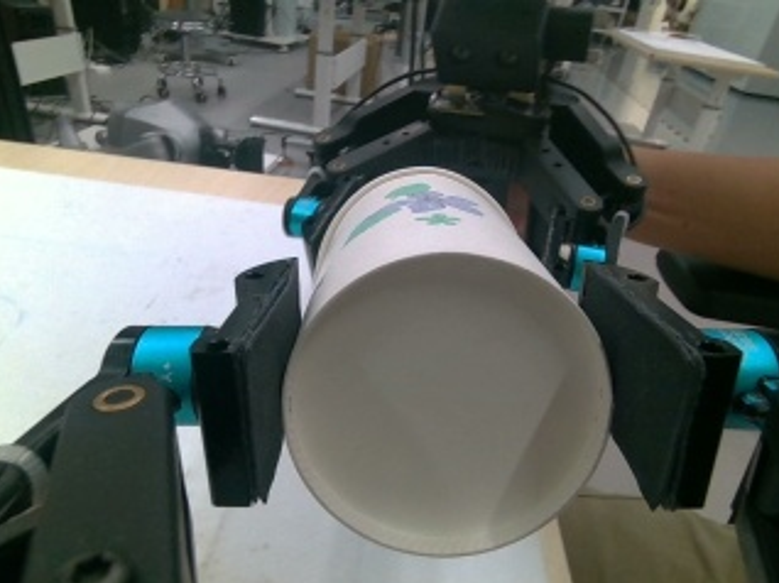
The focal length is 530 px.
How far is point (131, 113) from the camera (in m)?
1.86
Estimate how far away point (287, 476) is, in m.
0.25
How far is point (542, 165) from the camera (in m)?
0.20
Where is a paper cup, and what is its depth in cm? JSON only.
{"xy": [447, 390], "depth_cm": 8.4}
